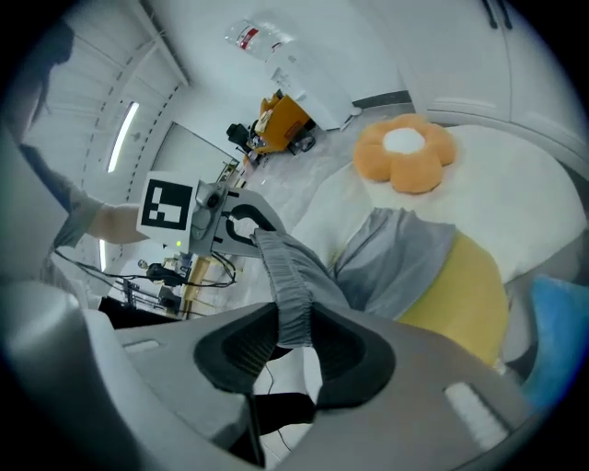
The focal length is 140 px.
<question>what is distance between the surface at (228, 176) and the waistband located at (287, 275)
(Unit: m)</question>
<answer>3.77</answer>
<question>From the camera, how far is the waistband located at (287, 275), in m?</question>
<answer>0.12</answer>
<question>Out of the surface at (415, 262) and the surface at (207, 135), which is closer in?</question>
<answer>surface at (415, 262)</answer>
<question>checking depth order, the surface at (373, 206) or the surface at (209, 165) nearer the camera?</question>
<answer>surface at (373, 206)</answer>
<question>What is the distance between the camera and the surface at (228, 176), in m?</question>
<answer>3.12</answer>
